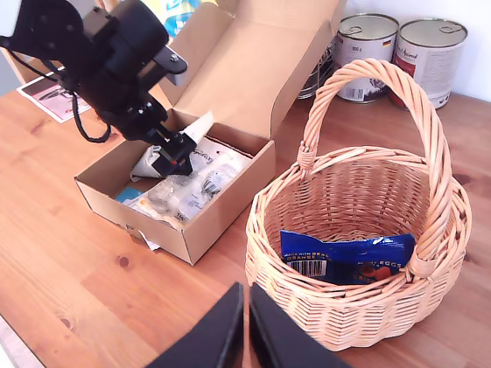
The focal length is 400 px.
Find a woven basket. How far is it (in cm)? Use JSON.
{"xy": [353, 192], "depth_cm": 47.8}
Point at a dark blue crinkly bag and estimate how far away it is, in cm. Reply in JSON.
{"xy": [367, 261], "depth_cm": 33.1}
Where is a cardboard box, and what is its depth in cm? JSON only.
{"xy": [252, 52], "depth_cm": 64.5}
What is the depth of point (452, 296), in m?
0.442
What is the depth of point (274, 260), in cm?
34.8
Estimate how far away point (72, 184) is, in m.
0.642
